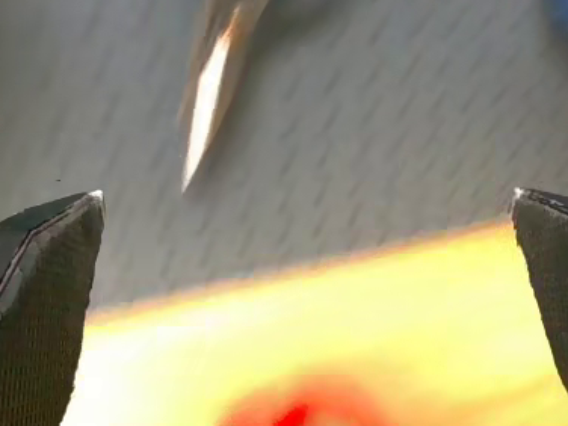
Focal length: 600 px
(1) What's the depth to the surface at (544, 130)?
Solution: 0.412 metres
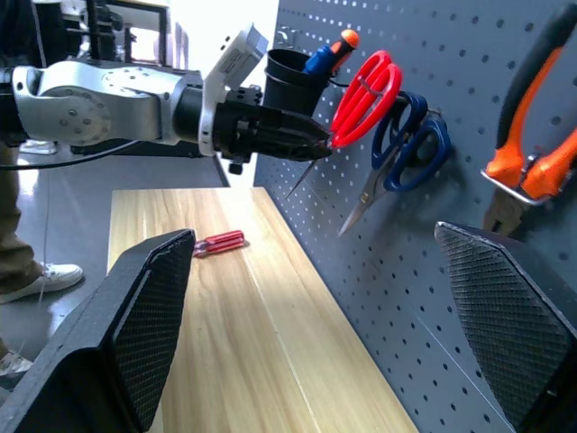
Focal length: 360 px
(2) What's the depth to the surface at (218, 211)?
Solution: 0.638 metres
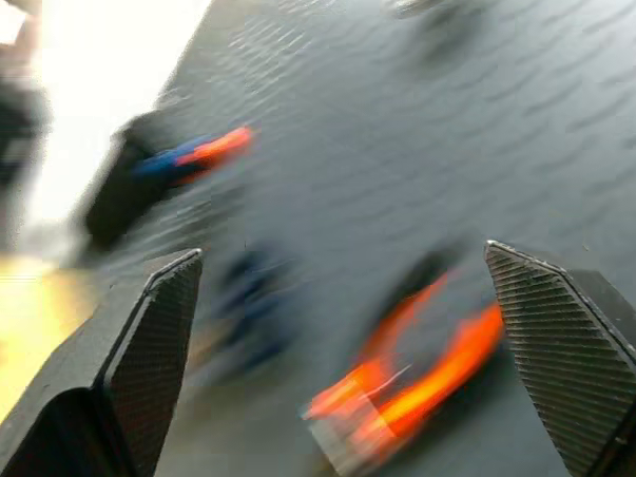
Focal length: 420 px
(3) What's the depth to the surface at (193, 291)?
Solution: 0.095 metres
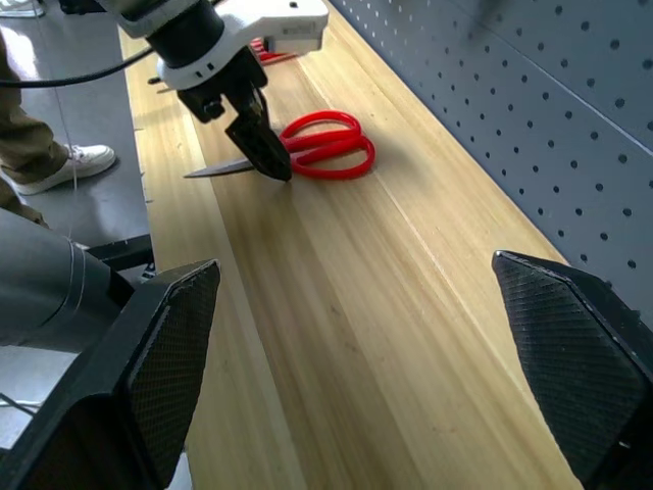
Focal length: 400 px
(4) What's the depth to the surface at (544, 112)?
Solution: 0.289 metres
